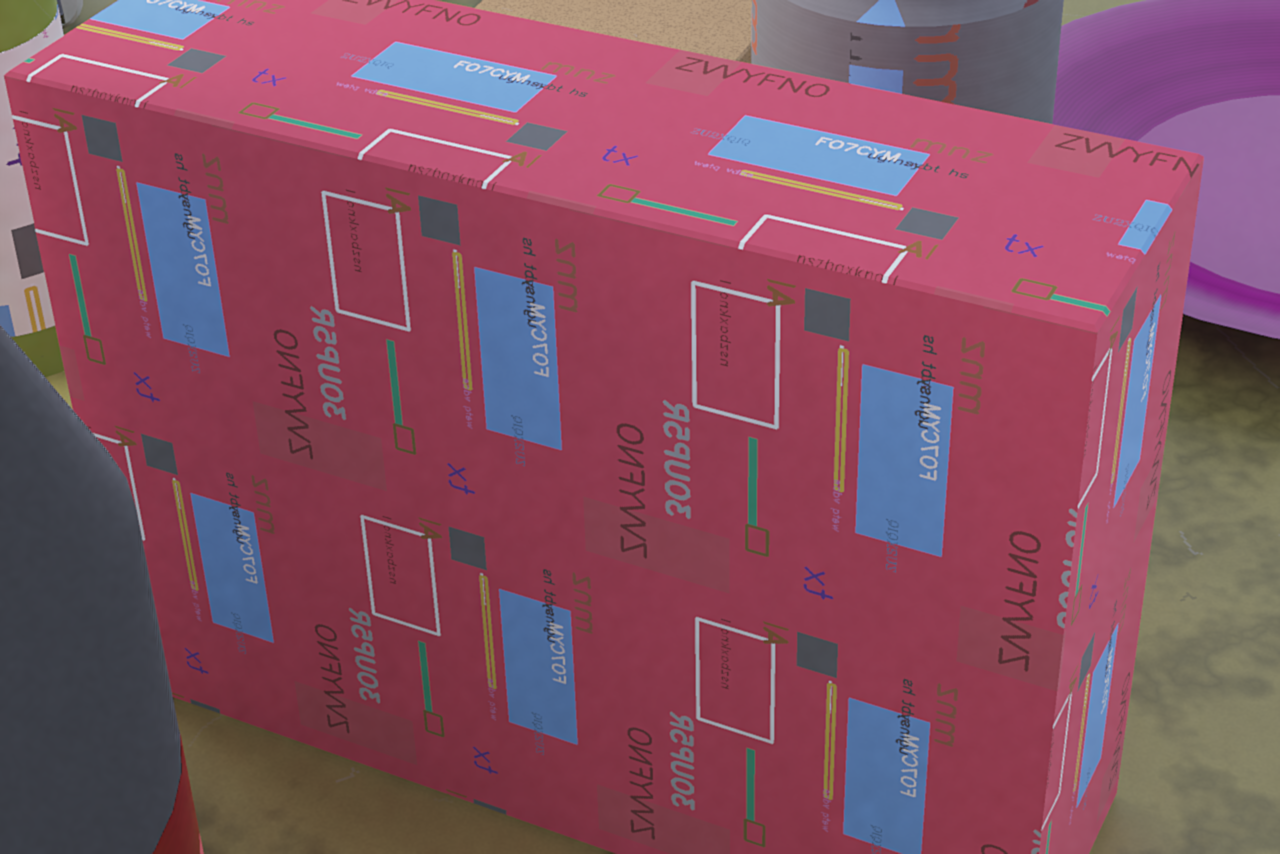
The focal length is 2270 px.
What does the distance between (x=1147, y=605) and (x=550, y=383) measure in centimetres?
19.1

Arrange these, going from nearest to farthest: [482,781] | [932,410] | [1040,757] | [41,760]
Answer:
[41,760]
[932,410]
[1040,757]
[482,781]

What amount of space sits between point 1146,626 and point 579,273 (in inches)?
7.90

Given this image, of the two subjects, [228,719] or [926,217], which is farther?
[228,719]

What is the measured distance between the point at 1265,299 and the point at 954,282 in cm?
29.1

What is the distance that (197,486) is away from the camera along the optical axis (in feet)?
1.54

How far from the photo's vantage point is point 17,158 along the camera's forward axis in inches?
23.02

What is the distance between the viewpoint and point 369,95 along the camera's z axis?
1.368ft

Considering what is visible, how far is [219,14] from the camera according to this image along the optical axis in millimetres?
447

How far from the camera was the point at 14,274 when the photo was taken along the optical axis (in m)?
0.60

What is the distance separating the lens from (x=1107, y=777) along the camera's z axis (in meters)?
0.47

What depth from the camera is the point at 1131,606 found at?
1.443 ft

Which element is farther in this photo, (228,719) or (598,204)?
(228,719)

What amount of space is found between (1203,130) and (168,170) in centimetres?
39.5

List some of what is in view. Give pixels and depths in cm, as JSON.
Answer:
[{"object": "box", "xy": [620, 416], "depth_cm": 40.4}]

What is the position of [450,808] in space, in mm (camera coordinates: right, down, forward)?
(-40, 81, 484)

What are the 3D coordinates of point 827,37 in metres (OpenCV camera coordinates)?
(0.043, -0.089, 0.517)

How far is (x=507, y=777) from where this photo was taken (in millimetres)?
474
